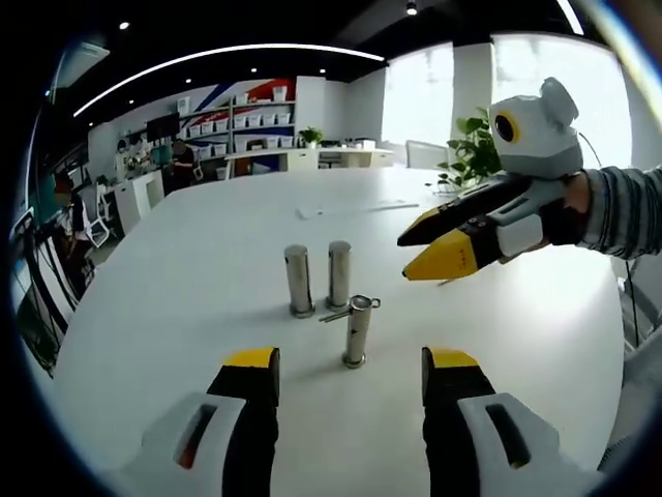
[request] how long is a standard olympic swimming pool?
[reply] an olympic swimming pool is 50 metres long.
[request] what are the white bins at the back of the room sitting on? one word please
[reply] shelves
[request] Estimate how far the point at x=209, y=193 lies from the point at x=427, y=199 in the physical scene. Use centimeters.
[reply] 71.2 centimetres
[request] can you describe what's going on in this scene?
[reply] three shiny metal cylinders stand on a big white table, and the front one has a thin metal pin through its top. a second yellow-tipped gripper reaches in from the right on someone's arm in a striped sleeve. behind the table is a bright room with plants, windows and a few people off to the left.
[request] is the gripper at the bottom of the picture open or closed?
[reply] it's open
